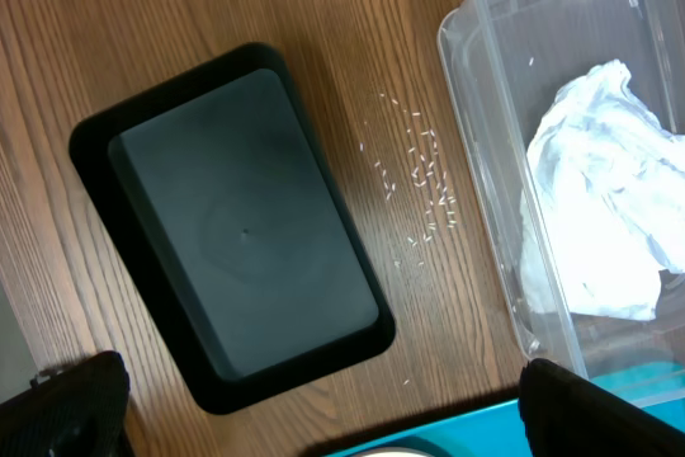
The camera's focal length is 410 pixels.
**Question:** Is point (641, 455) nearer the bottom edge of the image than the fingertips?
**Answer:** Yes.

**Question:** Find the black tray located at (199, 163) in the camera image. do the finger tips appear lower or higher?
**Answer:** The finger tips are lower in the camera image.

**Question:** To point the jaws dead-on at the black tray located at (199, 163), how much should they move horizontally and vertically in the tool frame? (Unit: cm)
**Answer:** It's 11.1 cm left and 3.5 cm down.

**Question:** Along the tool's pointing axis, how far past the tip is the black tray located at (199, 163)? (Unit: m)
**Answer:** About 0.280 m.

